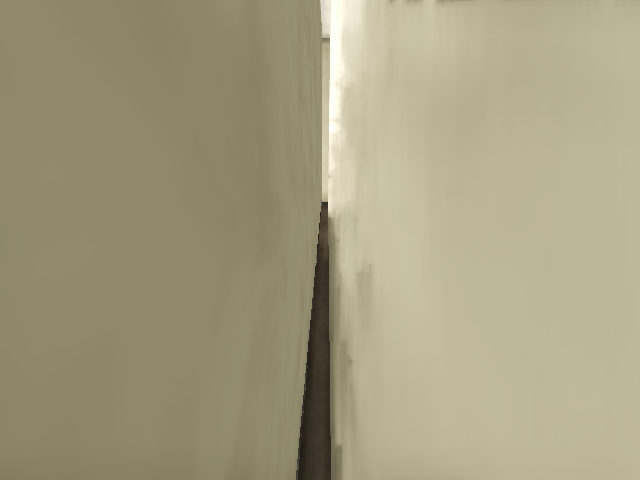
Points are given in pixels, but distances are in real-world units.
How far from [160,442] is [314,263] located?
1987 mm

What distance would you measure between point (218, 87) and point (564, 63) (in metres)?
0.267

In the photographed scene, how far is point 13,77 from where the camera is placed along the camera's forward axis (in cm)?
7.7

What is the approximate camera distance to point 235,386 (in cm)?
27.4

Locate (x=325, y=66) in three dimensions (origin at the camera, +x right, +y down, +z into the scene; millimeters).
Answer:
(100, -3145, 4076)

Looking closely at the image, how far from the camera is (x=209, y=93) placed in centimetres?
20.6

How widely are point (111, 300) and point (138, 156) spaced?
0.080 meters

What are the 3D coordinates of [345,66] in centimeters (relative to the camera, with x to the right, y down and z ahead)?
(4.7, -31.8, 41.2)

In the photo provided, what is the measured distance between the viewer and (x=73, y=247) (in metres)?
0.096

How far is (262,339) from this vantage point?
1.278 feet

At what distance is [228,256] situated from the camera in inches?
9.84

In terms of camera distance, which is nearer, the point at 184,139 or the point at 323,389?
the point at 184,139

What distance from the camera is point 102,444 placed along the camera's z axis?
110 millimetres

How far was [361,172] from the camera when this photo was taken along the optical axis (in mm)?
206

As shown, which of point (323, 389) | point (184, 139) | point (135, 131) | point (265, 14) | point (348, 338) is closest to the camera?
point (135, 131)

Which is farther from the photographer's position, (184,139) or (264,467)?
(264,467)

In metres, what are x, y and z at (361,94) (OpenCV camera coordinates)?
(0.039, -0.137, 0.212)

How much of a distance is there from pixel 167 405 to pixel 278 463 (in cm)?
57.2

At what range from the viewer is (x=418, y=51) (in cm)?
7.9

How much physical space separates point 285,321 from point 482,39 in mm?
638

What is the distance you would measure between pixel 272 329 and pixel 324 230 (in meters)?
3.065

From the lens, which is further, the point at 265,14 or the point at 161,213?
the point at 265,14

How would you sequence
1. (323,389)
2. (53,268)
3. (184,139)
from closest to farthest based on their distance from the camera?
(53,268)
(184,139)
(323,389)
